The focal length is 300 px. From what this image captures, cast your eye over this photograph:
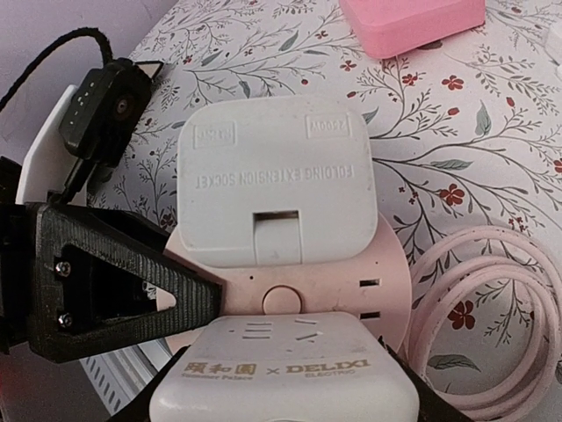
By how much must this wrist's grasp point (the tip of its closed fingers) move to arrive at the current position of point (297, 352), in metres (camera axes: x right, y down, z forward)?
(0.002, -0.018, -0.027)

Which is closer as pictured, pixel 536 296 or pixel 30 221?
pixel 30 221

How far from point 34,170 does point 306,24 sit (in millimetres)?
295

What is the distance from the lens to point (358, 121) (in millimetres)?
94

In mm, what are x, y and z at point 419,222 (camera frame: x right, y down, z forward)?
(84, 8, 171)

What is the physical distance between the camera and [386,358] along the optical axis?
60mm

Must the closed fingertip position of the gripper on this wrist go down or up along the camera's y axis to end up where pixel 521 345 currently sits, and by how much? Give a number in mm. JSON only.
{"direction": "down", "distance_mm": 25}

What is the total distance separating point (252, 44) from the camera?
31.1 centimetres

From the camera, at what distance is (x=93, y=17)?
0.432m

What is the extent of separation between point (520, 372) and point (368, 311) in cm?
11.5

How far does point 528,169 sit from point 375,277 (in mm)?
144

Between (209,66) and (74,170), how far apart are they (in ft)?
0.833

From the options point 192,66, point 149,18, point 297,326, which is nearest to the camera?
point 297,326

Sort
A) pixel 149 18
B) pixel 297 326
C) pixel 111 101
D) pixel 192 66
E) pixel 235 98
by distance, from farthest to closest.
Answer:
pixel 149 18
pixel 192 66
pixel 235 98
pixel 111 101
pixel 297 326

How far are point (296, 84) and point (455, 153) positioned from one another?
151 millimetres

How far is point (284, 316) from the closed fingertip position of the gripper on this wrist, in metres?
0.016

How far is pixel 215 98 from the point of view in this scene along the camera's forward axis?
29.7 centimetres

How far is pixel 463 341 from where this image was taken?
5.35 inches

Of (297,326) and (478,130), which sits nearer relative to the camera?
(297,326)

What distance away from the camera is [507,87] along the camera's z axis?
171 millimetres

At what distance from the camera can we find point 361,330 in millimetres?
79

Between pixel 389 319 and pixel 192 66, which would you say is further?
pixel 192 66

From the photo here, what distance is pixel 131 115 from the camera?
0.453 ft

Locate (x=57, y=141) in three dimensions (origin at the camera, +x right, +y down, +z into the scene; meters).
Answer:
(-0.112, -0.034, 0.117)

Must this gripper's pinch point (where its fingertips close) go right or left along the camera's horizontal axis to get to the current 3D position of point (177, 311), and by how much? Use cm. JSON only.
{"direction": "left", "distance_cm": 3.9}

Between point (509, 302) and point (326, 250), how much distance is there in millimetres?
129

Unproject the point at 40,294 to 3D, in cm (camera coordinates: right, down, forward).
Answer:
(-9.4, 3.3, 8.7)
